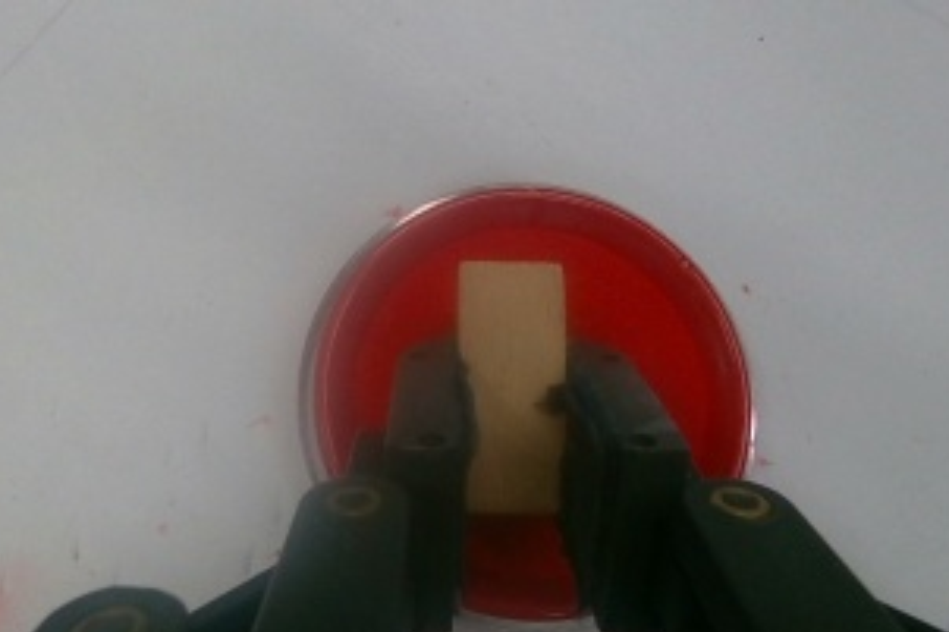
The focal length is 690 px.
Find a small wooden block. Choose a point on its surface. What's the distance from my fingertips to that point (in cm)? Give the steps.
Where the fingertips would meet: pixel (505, 416), depth ≈ 11.2 cm
Small wooden block: pixel (510, 378), depth ≈ 9.4 cm
Forward = object depth - fingertip depth = 9.4 - 11.2 = -1.8 cm
Right of the fingertips ≈ -0.1 cm
Down from the fingertips ≈ -0.6 cm
Total distance = √(forward² + right² + down²) = √((-1.8)² + (-0.1)² + (-0.6)²) = 1.9 cm
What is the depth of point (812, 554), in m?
0.063
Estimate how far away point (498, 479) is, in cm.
9.3
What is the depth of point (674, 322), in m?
0.125
